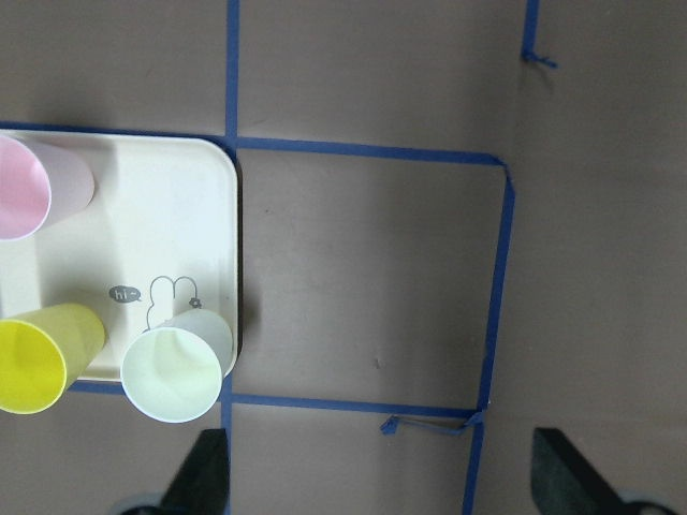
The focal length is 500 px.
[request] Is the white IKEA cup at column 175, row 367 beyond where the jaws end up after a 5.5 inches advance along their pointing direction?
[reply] yes
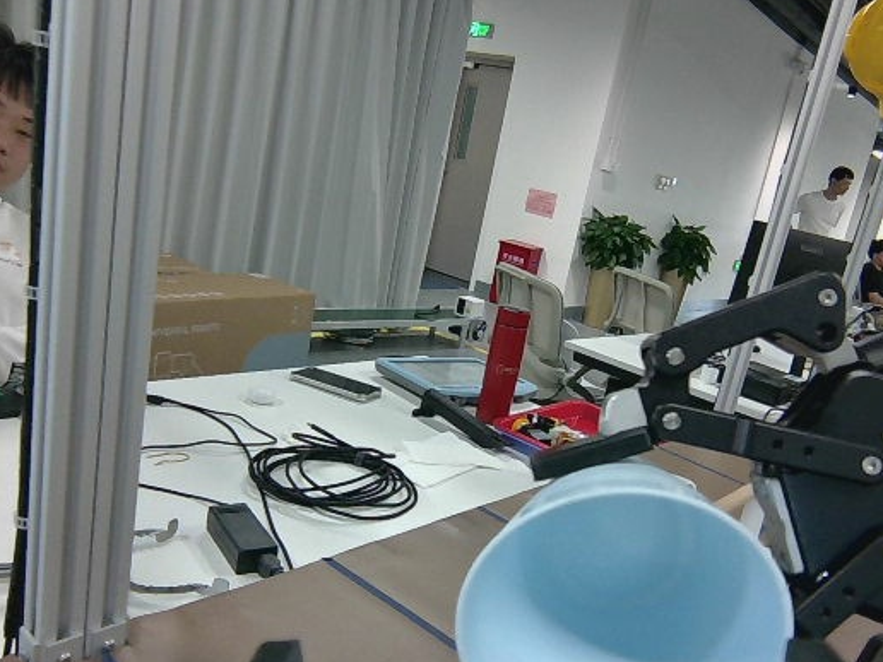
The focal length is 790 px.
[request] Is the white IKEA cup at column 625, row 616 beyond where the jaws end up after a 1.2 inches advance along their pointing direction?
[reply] yes
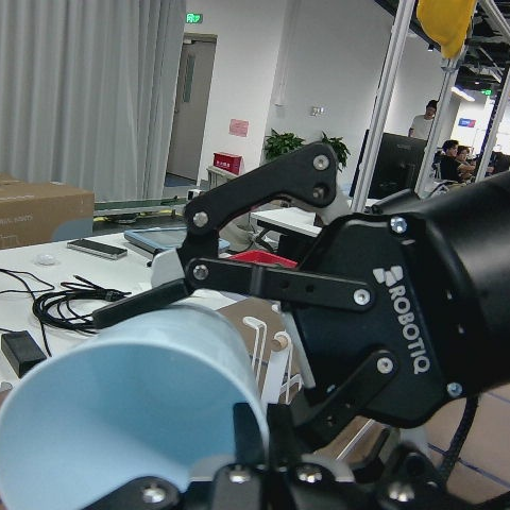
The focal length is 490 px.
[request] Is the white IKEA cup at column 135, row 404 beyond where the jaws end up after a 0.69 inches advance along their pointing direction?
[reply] yes
